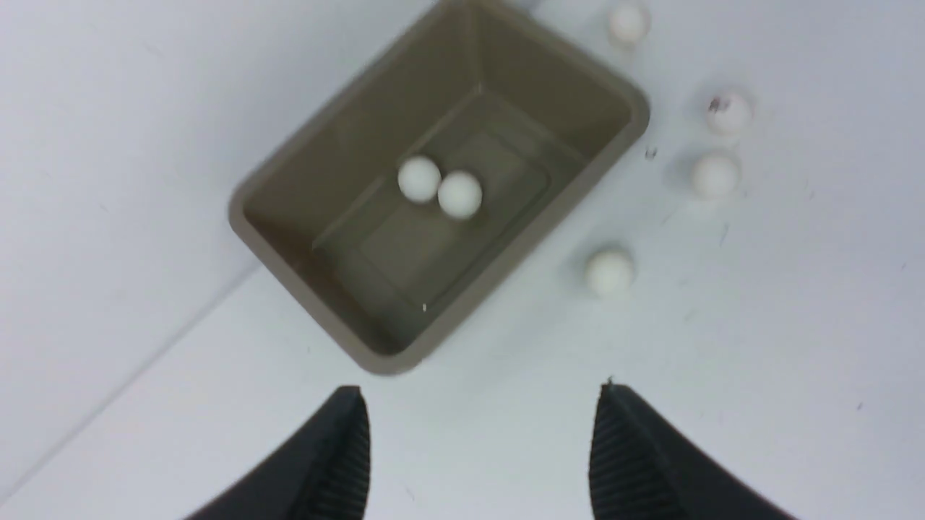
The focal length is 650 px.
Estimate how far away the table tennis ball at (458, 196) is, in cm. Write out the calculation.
Physical size ≈ 4.1 cm
Edges: (444, 211), (476, 179)
Size in pixels = √((476 - 444)² + (211 - 179)²) = 45 px
Distance from the camera = focal length × physical size / size in pixels = 650 × 4.1 / 45 = 59.2 cm
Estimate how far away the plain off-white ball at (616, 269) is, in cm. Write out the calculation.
Physical size ≈ 4.0 cm
Edges: (585, 277), (634, 266)
Size in pixels = √((634 - 585)² + (277 - 266)²) = 50 px
Distance from the camera = focal length × physical size / size in pixels = 650 × 4.0 / 50 = 52.0 cm
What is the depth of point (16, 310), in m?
0.48
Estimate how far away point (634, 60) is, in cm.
63.8
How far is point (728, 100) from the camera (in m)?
0.56
